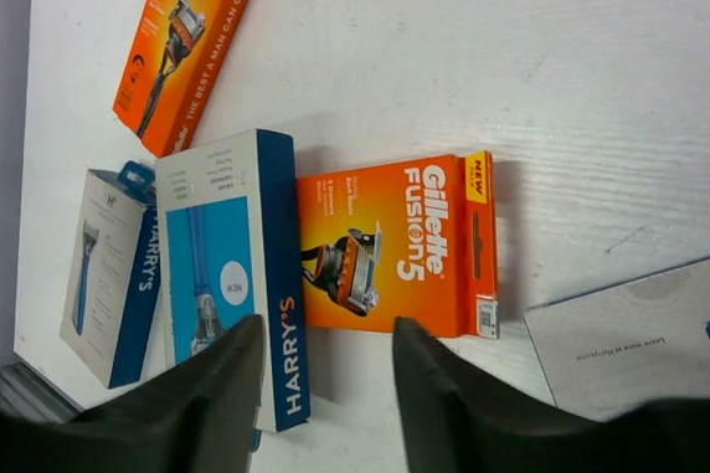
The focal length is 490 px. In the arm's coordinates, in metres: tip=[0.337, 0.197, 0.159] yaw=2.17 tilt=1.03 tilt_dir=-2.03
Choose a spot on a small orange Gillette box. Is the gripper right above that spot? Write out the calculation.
Small orange Gillette box: at (399, 237)
Going straight down, the gripper lands at: (484, 286)
Gap right in the picture ≈ -0.050 m
Gap up in the picture ≈ 0.026 m
Picture right, in the arm's axes = (cos(yaw), sin(yaw)) = (cos(2.17), sin(2.17)) = (-0.564, 0.826)
Picture up, in the arm's axes = (-sin(yaw), cos(yaw)) = (-0.826, -0.564)
Move = gap right × picture right + gap up × picture up = -0.050 × (-0.564, 0.826) + 0.026 × (-0.826, -0.564) = (0.007, -0.056) m
Target = tip + move = (0.337, 0.197) + (0.007, -0.056) = (0.344, 0.141) m
Distance to move = √(0.007² + (-0.056)²) = 0.056 m
Lined up (within 0.02 m)? 0.056 ≥ 0.02, so no
